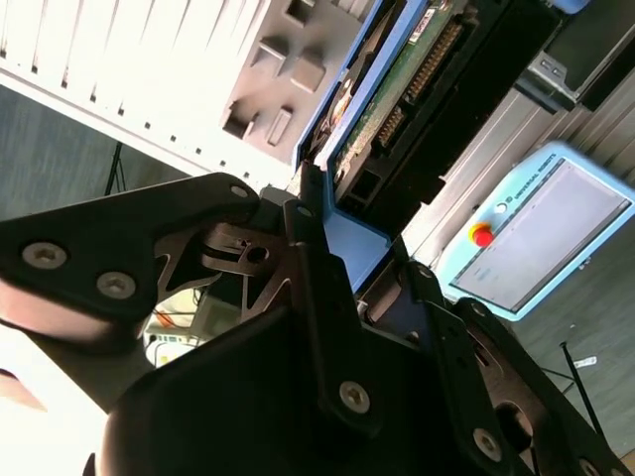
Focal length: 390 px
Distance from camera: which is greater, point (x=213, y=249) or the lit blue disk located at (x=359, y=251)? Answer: the lit blue disk located at (x=359, y=251)
